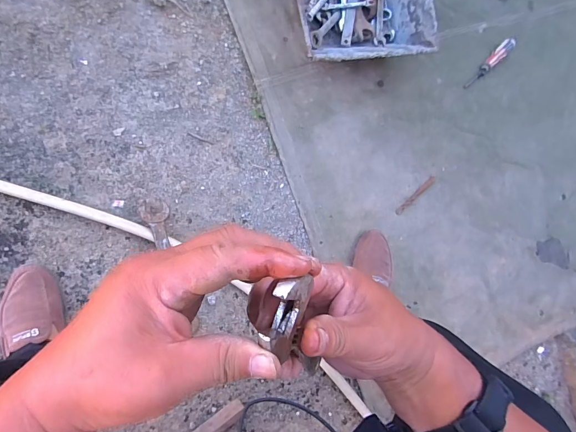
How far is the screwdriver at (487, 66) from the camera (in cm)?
87.2
